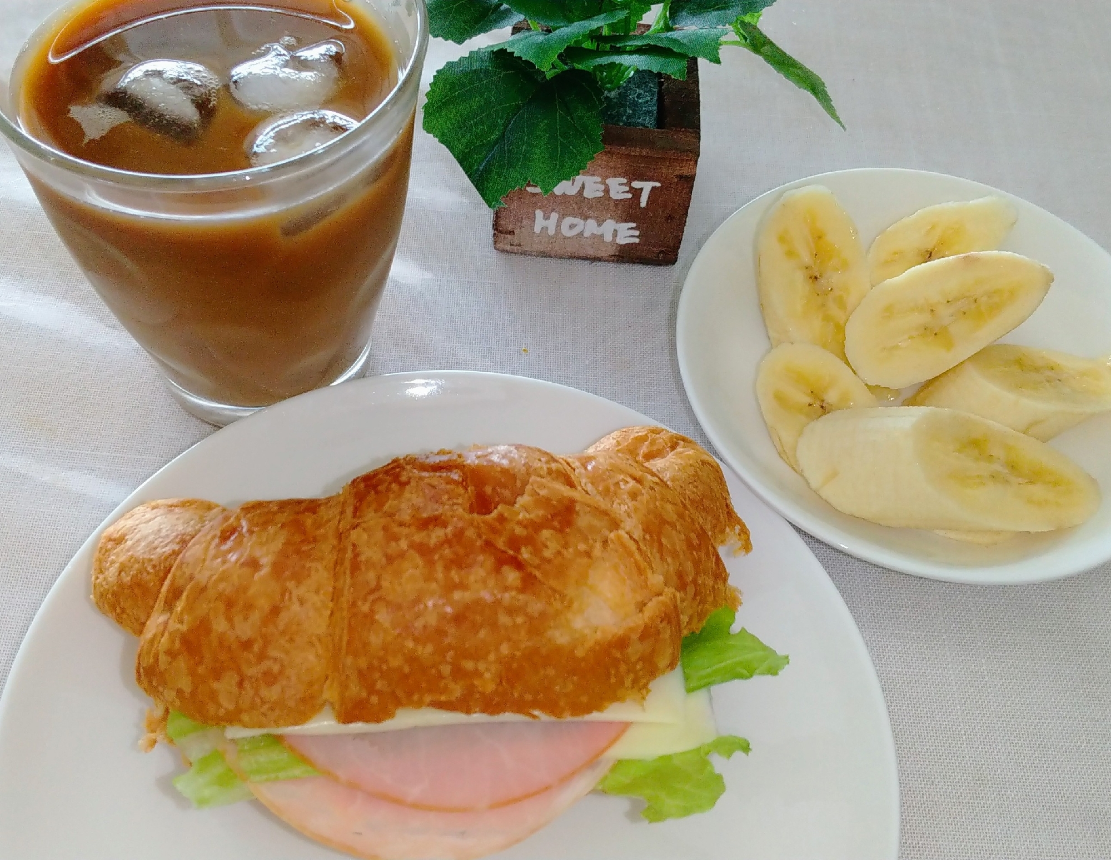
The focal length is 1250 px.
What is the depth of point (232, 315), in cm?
27.6
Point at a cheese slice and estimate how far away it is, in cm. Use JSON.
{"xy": [418, 718], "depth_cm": 26.9}
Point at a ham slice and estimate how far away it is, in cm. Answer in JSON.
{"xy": [459, 760], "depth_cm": 27.4}
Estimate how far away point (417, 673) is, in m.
0.26
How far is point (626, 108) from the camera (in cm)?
33.4
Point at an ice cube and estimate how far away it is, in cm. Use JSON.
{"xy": [168, 96], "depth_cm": 26.3}
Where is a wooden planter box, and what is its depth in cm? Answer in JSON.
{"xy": [618, 191], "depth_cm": 33.5}
